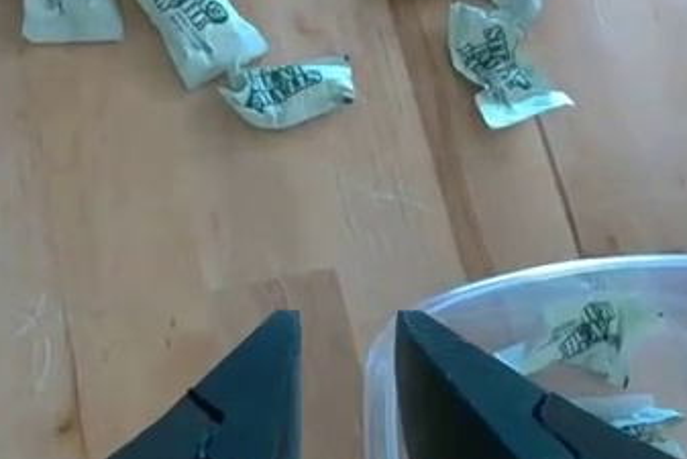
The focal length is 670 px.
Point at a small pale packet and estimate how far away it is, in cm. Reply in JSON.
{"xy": [518, 94], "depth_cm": 23.8}
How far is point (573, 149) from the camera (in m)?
0.24
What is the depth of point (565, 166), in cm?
24.3
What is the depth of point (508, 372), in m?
0.08
